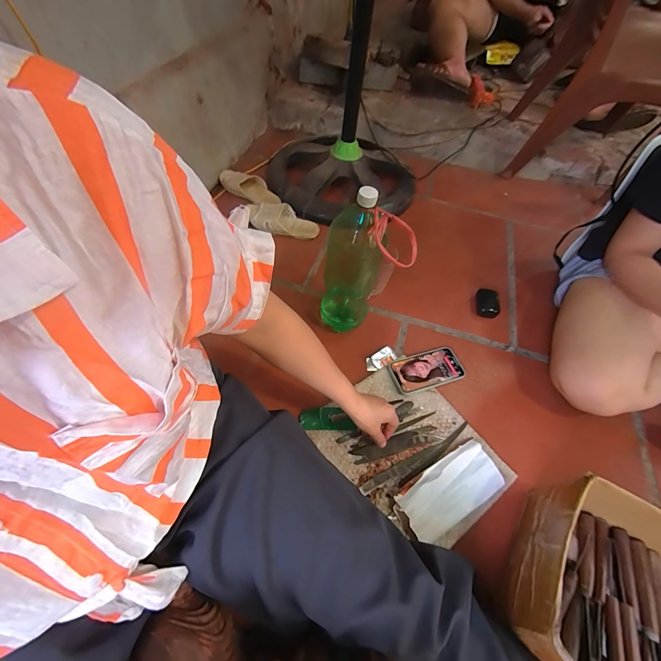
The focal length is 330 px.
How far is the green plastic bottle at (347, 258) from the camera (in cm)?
61.7
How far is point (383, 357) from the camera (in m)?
0.698
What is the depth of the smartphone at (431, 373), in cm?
70.6
